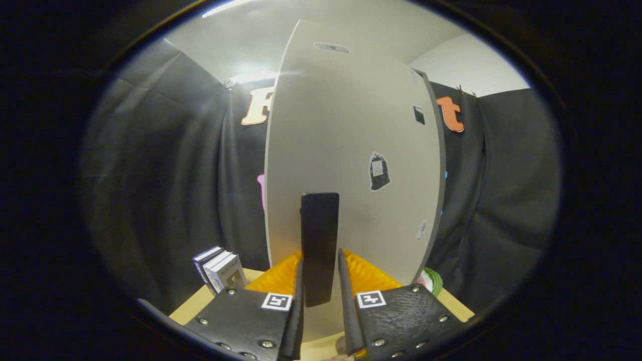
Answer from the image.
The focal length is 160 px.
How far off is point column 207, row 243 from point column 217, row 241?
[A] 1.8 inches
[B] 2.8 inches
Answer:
[B]
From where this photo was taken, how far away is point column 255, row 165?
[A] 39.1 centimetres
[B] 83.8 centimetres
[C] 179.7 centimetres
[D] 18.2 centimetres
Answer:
[B]
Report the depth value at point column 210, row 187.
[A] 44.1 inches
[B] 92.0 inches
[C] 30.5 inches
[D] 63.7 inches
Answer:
[C]
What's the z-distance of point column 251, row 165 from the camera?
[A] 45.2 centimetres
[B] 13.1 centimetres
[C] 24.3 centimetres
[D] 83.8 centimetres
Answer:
[D]
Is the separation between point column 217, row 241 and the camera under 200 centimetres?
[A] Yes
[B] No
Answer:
[A]
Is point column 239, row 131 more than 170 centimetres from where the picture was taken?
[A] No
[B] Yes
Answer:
[A]
